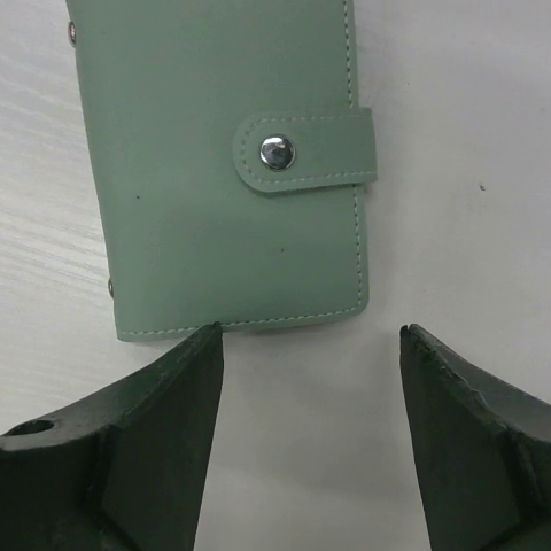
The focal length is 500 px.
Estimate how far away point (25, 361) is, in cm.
15.6
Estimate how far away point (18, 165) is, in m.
0.147
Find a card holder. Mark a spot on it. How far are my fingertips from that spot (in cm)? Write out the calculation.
Where the fingertips would meet: at (310, 333), depth ≈ 15.0 cm
Card holder: at (227, 125), depth ≈ 13.7 cm
Ahead = object depth - fingertip depth = 13.7 - 15.0 = -1.3 cm
Right of the fingertips ≈ -2.3 cm
Down from the fingertips ≈ -5.9 cm
Straight-line distance = √(ahead² + right² + down²) = √((-1.3)² + (-2.3)² + (-5.9)²) = 6.5 cm
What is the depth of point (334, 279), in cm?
15.1
